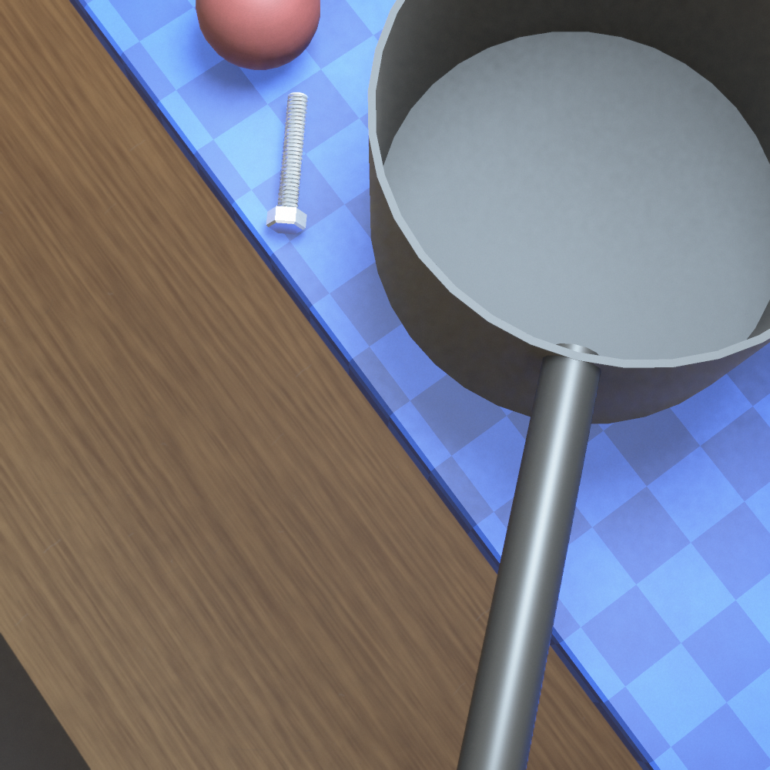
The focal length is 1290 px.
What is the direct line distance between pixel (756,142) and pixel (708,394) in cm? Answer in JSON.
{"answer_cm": 12.4}
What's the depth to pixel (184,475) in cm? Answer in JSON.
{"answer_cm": 133.1}
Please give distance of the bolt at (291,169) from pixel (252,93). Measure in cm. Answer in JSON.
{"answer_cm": 4.9}
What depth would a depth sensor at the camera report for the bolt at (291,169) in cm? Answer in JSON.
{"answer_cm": 59.0}
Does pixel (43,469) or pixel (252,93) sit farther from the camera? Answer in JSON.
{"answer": "pixel (43,469)"}
